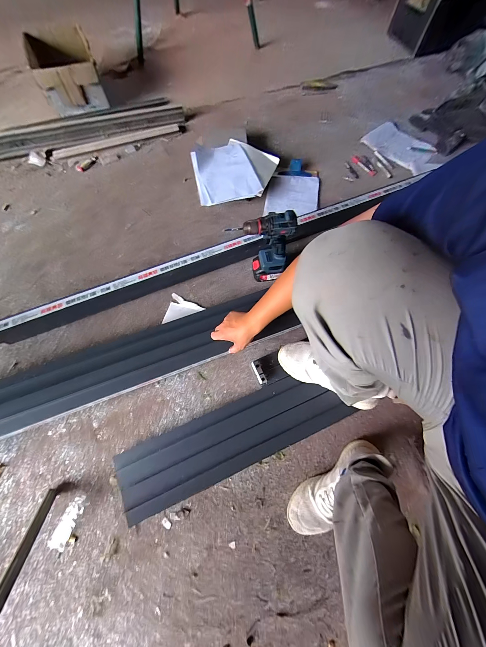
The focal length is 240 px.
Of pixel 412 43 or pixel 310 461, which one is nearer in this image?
pixel 310 461

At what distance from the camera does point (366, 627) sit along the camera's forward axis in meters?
0.276

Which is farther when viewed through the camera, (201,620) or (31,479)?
(31,479)

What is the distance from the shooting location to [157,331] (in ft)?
2.287

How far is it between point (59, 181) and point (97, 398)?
0.993m

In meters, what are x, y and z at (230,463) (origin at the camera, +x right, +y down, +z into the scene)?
(-0.030, 0.350, 0.586)

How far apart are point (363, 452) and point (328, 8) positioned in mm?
2883

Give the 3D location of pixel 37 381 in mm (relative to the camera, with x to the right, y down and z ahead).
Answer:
(-546, 155, 625)

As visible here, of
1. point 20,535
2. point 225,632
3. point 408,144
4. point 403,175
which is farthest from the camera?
point 408,144

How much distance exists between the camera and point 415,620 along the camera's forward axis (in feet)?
0.842

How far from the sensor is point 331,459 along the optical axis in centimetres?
63.5

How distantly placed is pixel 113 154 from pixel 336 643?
1.760 metres

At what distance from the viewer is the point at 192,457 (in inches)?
22.96

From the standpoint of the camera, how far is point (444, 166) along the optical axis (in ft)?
0.798

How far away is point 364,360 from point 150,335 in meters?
0.588

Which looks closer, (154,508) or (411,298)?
(411,298)

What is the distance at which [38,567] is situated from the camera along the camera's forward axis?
1.773ft

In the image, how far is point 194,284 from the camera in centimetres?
81.7

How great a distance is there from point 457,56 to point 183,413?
1.962 metres

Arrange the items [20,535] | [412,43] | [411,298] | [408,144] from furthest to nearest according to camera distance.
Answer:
[412,43], [408,144], [20,535], [411,298]

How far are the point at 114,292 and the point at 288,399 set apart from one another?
611mm

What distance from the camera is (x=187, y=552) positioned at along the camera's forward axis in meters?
0.557

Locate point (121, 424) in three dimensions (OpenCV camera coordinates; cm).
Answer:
(-33.7, 28.2, 65.2)
